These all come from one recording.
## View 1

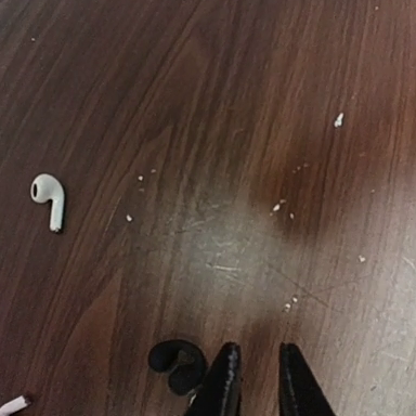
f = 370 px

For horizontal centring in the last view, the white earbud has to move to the right.
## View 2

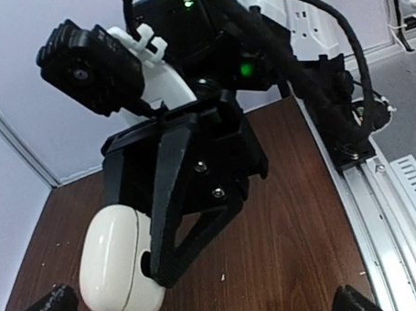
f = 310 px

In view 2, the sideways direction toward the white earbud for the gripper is left.
